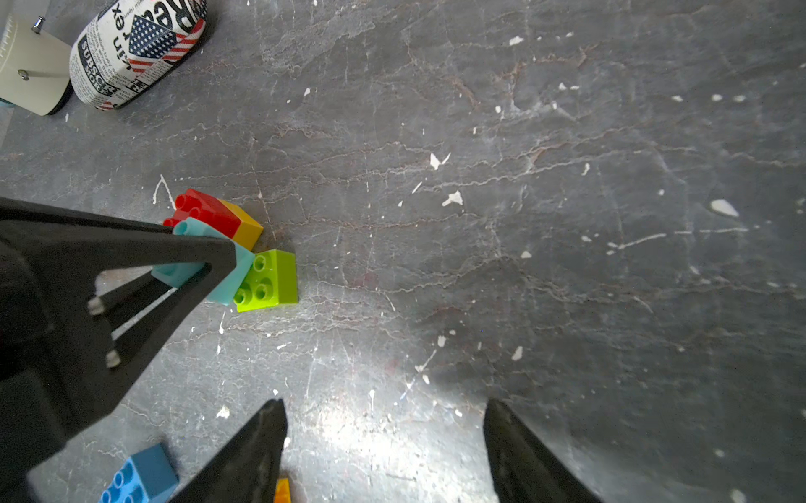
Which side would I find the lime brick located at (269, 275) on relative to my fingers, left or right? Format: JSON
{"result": "left"}

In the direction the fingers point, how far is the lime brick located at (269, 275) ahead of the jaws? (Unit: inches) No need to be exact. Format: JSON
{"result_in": 3}

